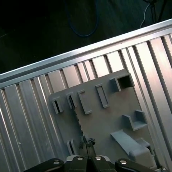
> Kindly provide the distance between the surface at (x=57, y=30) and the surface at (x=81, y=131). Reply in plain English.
The surface at (x=57, y=30) and the surface at (x=81, y=131) are 40.6 in apart.
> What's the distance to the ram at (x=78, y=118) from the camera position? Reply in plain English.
The estimated depth of the ram at (x=78, y=118) from the camera is 13.9 in.
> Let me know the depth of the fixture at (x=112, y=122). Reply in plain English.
The fixture at (x=112, y=122) sits 14.1 in from the camera.
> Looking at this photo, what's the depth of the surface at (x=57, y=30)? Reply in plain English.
The surface at (x=57, y=30) appears at a camera distance of 46.4 in.
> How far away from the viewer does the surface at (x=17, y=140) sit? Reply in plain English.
The camera is separated from the surface at (x=17, y=140) by 13.6 in.
